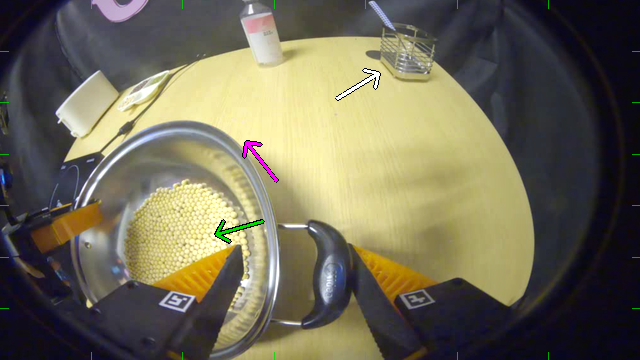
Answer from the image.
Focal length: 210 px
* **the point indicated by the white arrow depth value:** 313 mm.
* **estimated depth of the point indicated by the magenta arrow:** 249 mm.
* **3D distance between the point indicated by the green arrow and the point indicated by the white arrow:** 377 mm.
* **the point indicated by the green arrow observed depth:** 190 mm.
